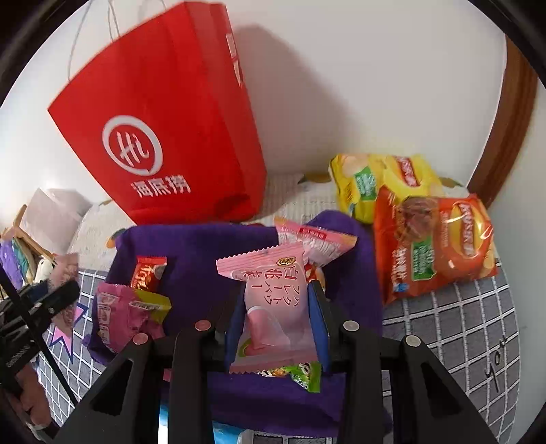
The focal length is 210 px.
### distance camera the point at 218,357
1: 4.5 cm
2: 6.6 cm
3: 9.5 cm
2: 6.6 cm

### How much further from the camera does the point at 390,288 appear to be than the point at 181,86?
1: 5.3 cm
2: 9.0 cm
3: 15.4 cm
1: 5.3 cm

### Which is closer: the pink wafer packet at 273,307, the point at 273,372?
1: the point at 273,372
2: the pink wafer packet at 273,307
2: the pink wafer packet at 273,307

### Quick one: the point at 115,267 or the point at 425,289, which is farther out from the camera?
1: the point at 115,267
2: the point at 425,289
1: the point at 115,267

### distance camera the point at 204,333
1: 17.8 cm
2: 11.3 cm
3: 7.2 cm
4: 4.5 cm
3: 7.2 cm

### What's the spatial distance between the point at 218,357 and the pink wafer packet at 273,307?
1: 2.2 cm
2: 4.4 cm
2: 4.4 cm

